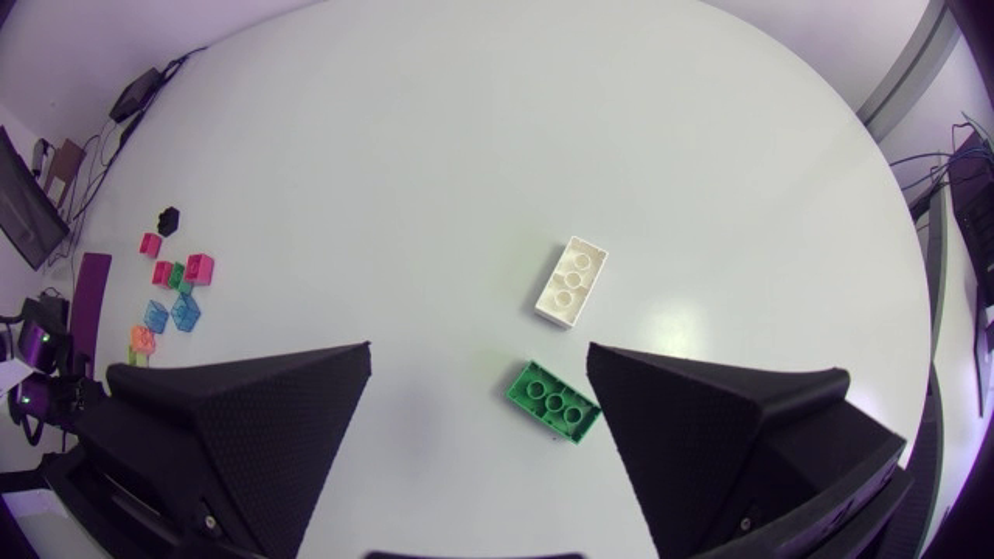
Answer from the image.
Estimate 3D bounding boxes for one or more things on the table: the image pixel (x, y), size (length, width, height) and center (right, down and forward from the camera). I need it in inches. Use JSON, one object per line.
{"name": "white toy brick", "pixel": [578, 267], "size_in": [2.6, 1.3, 1.0], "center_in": [2.2, 0.2, 10.4]}

